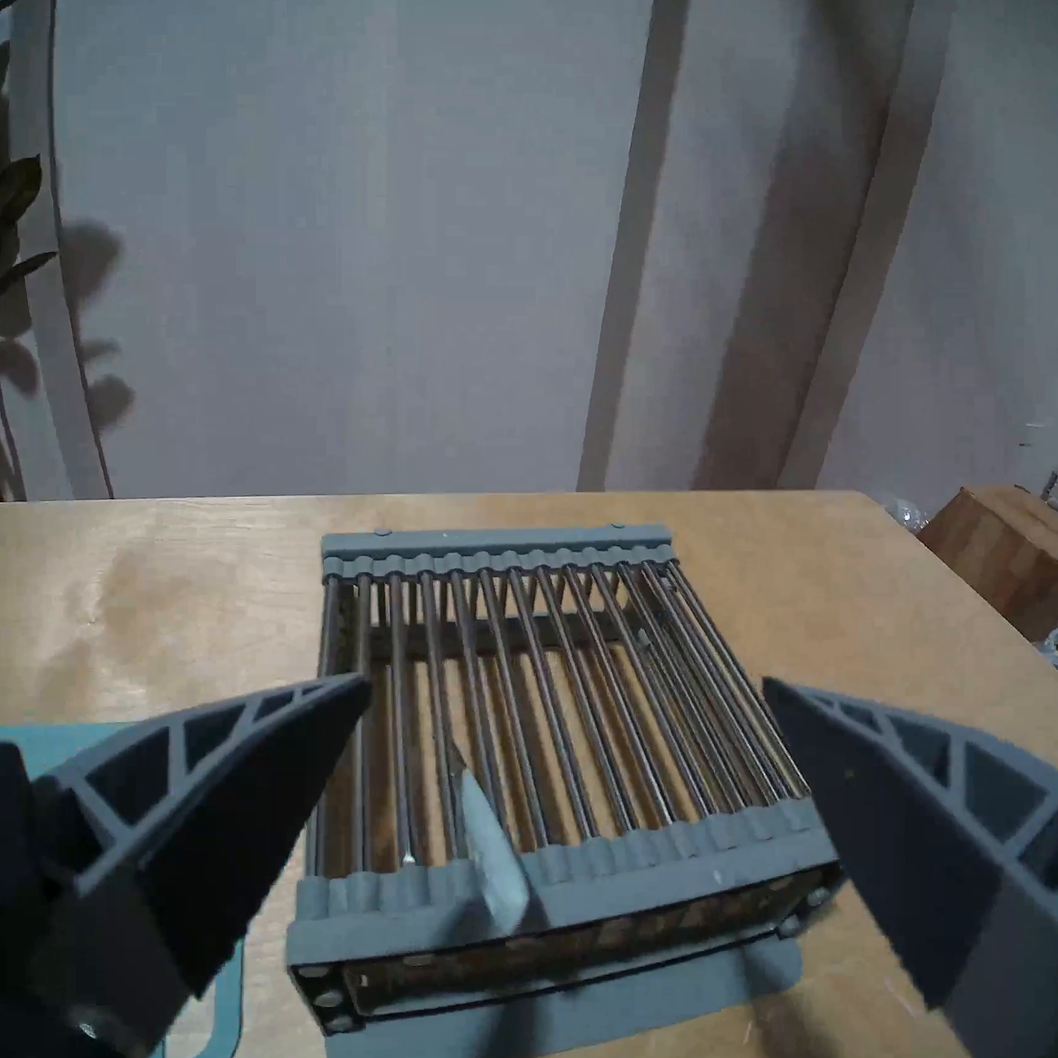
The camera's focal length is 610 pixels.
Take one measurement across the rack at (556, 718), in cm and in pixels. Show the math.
Real size ≈ 25.6 cm
Edges: (556, 528), (566, 1047)
Apparent size = sqrt((566 - 556)^2 + (1047 - 528)^2) = 519 px
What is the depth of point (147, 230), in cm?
127.2
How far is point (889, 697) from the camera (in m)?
0.414
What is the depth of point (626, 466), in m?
1.952
